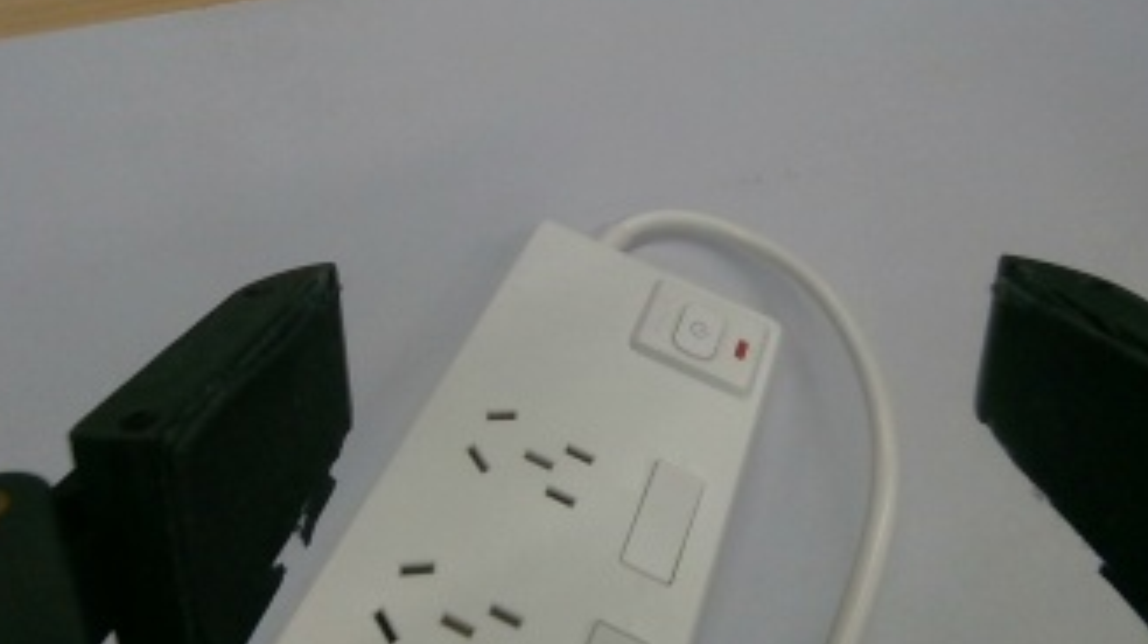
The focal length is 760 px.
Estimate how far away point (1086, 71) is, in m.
0.41
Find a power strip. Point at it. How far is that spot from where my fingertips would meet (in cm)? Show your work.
Where the fingertips would meet: at (649, 302), depth ≈ 11.4 cm
Power strip: at (526, 558), depth ≈ 18.3 cm
Ahead = object depth - fingertip depth = 18.3 - 11.4 = 6.9 cm
Right of the fingertips ≈ -2.4 cm
Down from the fingertips ≈ 6.6 cm
Distance = sqrt(ahead^2 + right^2 + down^2) = sqrt(6.9^2 + (-2.4)^2 + 6.6^2) = 9.8 cm
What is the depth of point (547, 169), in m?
0.29
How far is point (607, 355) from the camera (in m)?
0.22
